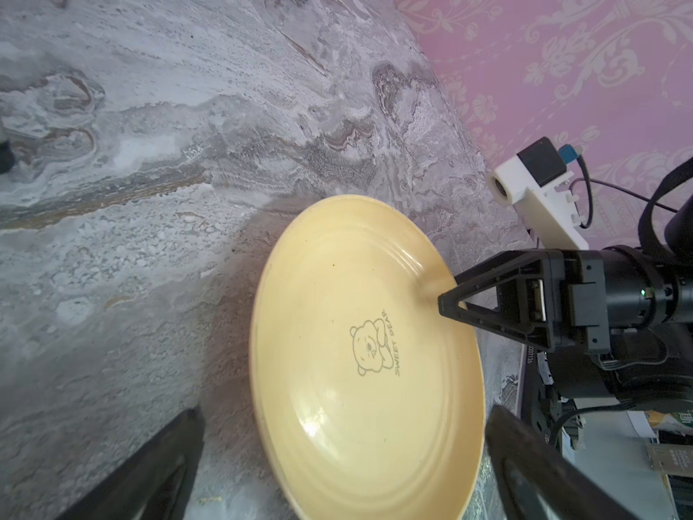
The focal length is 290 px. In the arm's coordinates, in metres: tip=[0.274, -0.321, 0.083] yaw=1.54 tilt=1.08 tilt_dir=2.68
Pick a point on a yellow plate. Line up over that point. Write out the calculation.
Yellow plate: at (366, 376)
Spot straight below the gripper: (267, 421)
Gap right in the image ≈ 0.075 m
Gap up in the image ≈ 0.022 m
Image right, in the arm's axes = (cos(yaw), sin(yaw)) = (cos(1.54), sin(1.54)) = (0.031, 1.000)
Image up, in the arm's axes = (-sin(yaw), cos(yaw)) = (-1.000, 0.031)
Move = gap right × image right + gap up × image up = 0.075 × (0.031, 1.000) + 0.022 × (-1.000, 0.031) = (-0.020, 0.076) m
New position = tip + move = (0.274, -0.321) + (-0.020, 0.076) = (0.254, -0.245) m
Length of the move = √((-0.020)² + 0.076²) = 0.079 m
Lined up before moving (within 0.02 m)? 0.079 ≥ 0.02, so no
